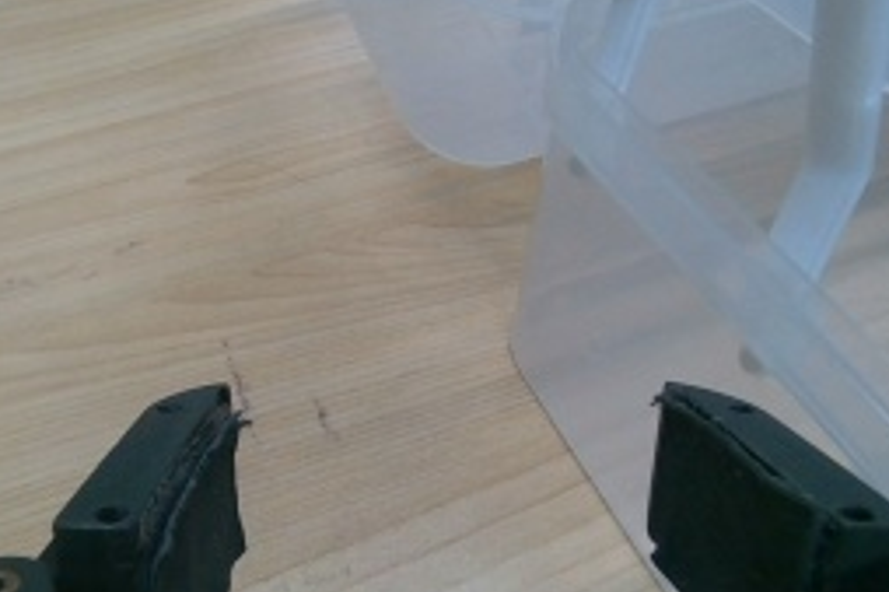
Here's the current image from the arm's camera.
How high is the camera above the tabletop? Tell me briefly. It's 0.194 m up.
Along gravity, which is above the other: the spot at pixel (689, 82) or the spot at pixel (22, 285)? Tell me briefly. The spot at pixel (689, 82) is higher.
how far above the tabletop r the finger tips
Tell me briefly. The tips are 0.096 m up.
